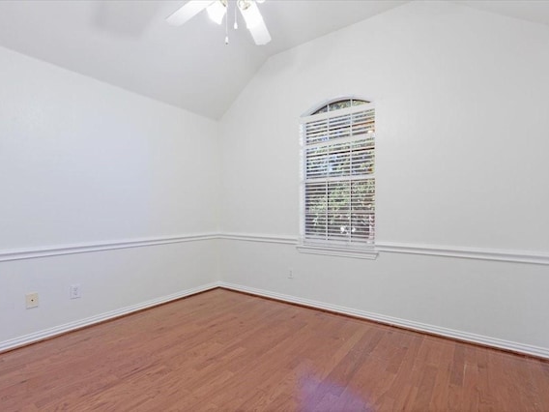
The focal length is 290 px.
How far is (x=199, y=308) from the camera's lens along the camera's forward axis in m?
3.29

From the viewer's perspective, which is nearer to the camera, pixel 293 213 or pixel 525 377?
pixel 525 377

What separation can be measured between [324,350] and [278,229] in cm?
155

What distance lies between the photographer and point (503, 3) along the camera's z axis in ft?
6.75

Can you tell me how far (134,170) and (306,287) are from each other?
2293 mm

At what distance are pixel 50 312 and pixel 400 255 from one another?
315 centimetres

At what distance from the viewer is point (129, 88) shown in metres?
3.13

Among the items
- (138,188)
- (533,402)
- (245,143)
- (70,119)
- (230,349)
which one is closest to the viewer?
(533,402)

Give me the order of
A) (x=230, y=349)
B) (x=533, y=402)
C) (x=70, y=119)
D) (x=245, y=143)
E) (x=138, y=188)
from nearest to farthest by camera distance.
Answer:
1. (x=533, y=402)
2. (x=230, y=349)
3. (x=70, y=119)
4. (x=138, y=188)
5. (x=245, y=143)

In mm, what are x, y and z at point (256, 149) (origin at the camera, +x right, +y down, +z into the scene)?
(-222, -720, 3730)

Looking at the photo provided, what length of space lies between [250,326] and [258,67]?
3.03 meters

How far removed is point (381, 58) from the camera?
2.77 m

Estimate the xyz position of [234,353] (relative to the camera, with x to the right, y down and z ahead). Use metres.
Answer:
(-0.30, 1.13, 2.26)

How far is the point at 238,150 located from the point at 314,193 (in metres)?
1.27

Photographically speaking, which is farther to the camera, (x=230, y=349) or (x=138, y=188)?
(x=138, y=188)

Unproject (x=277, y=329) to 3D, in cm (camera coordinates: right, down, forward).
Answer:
(4, 113, 268)

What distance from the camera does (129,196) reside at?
318cm

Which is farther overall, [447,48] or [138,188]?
[138,188]

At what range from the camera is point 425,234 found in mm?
2535

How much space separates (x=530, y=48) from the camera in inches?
82.8

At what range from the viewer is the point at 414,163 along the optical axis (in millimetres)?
2583

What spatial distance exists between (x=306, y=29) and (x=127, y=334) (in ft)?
11.3

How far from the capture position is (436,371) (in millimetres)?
1936
